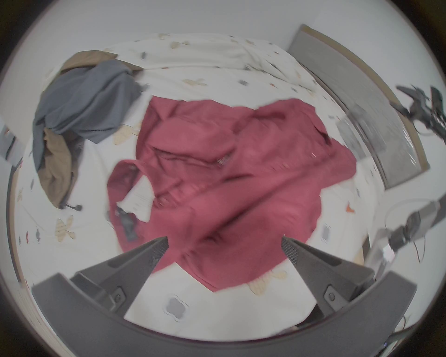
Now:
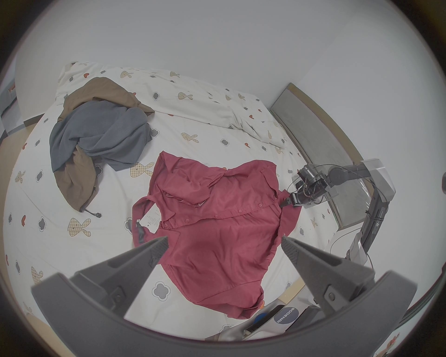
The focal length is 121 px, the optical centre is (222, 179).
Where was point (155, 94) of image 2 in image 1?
[143, 54]
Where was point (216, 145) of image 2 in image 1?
[232, 86]
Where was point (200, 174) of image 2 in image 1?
[214, 113]
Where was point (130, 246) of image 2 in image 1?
[116, 246]
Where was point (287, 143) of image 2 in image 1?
[318, 87]
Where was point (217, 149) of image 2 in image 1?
[234, 91]
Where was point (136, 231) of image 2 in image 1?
[118, 223]
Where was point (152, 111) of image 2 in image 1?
[141, 69]
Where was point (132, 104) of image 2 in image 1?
[107, 59]
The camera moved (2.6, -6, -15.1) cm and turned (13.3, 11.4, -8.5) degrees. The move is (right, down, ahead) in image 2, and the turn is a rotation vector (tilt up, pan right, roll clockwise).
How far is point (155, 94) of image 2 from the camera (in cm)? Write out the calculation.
Match in image 1: (143, 54)
Lens distortion: too large to triangulate
Depth ~ 51.0 cm
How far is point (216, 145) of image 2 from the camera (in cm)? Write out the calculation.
Match in image 1: (232, 86)
Lens distortion: too large to triangulate
Depth ~ 55.4 cm
